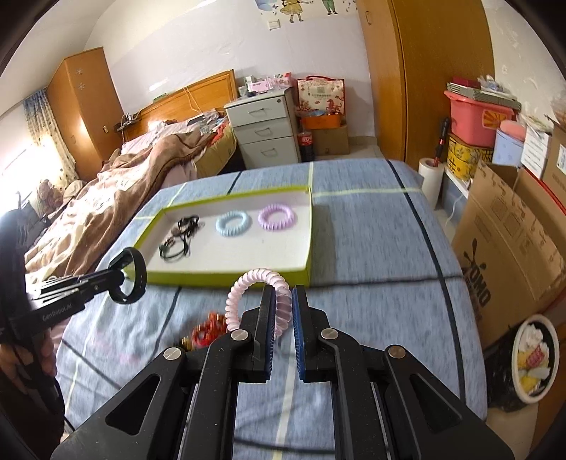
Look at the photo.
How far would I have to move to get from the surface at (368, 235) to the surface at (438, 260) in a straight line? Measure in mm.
94 mm

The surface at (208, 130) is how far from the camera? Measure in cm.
133.7 cm

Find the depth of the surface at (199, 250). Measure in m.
0.299 m

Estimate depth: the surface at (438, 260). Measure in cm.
20.0 cm

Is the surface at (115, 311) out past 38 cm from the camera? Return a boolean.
false

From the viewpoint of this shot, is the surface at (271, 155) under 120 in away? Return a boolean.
true

